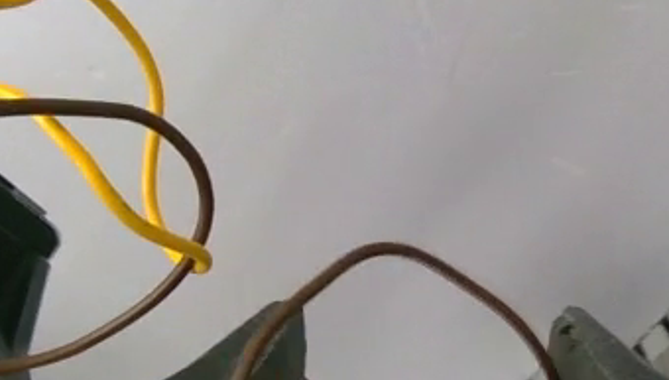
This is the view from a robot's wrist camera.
Between the surface at (46, 69) and the surface at (111, 178), the distance is 0.09 m.
The range from the camera to the surface at (642, 75) is 0.58 m.
Seen from the camera, the surface at (46, 69) lies at a depth of 0.60 m.
The distance from the camera to the surface at (390, 262) is 0.65 m.
The depth of the surface at (44, 335) is 0.68 m.
